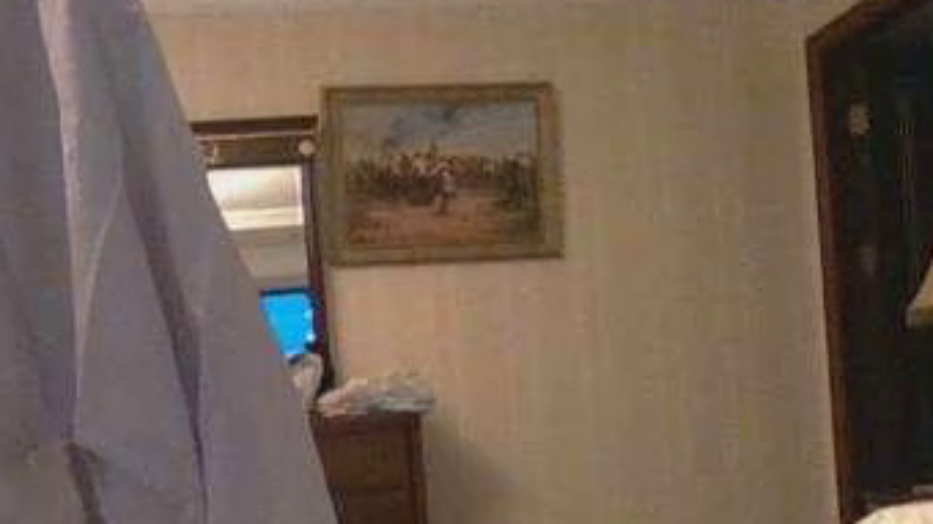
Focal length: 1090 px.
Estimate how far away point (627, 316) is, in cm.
390.0
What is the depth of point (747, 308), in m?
3.954
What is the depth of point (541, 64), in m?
3.866
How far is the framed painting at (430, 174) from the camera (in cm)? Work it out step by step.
Actual size ≈ 84.2 cm
Edges: (323, 177), (559, 171)
Apparent size = sqrt((559 - 323)^2 + (177 - 171)^2) = 236 px
Distance from the camera = focal length * actual size / apparent size = 1090 * 84.2 / 236 = 388.9 cm
